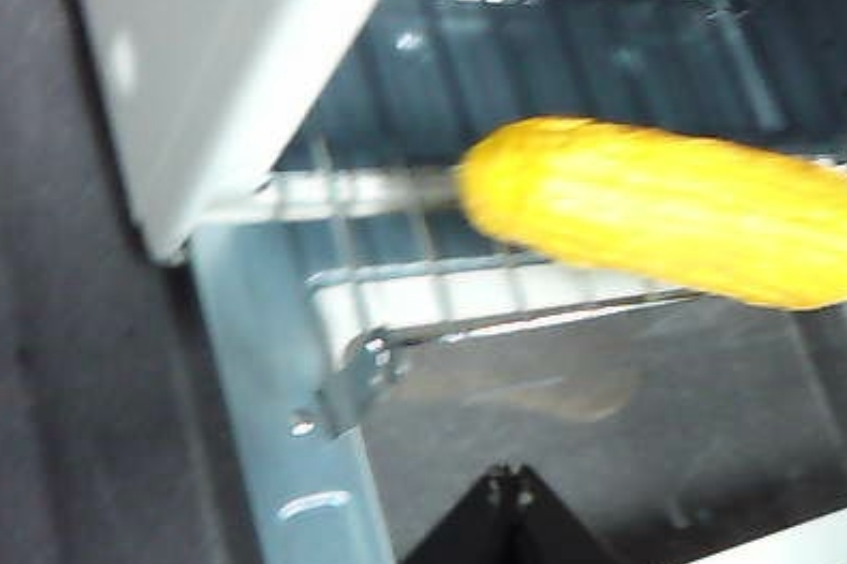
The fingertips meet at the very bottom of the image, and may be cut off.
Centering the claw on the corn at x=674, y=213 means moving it 0.04 m right and 0.00 m up.
